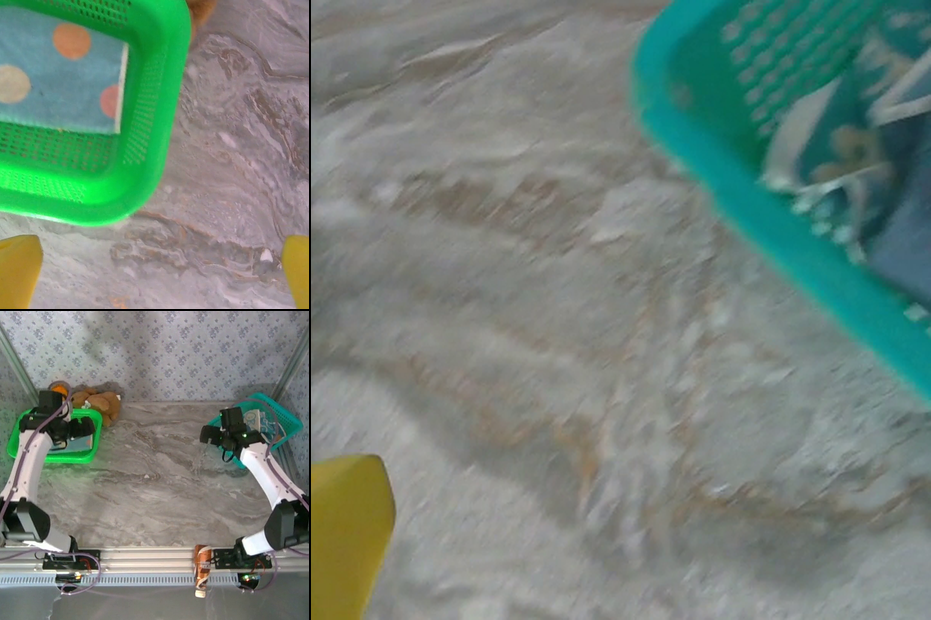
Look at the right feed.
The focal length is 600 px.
Determine whether the teal basket at (x=802, y=270) is within 20 centimeters of the end-effector fingertips.
=> yep
